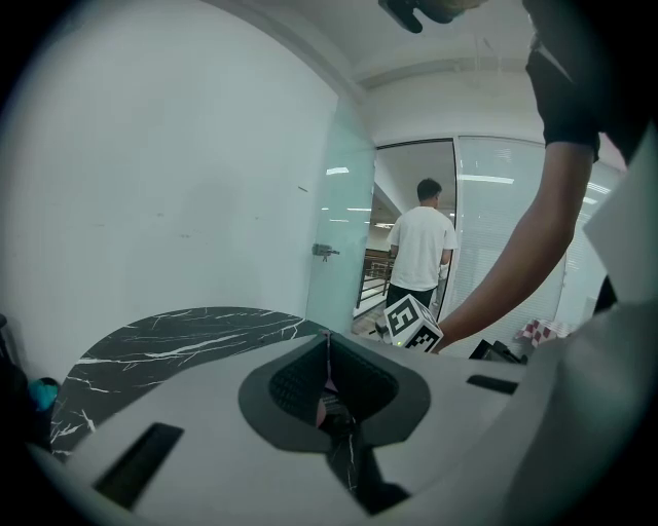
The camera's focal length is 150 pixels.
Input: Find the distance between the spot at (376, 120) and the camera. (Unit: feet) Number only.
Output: 4
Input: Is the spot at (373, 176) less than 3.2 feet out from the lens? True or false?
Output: False
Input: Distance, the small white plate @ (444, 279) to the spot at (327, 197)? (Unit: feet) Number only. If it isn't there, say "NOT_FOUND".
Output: NOT_FOUND
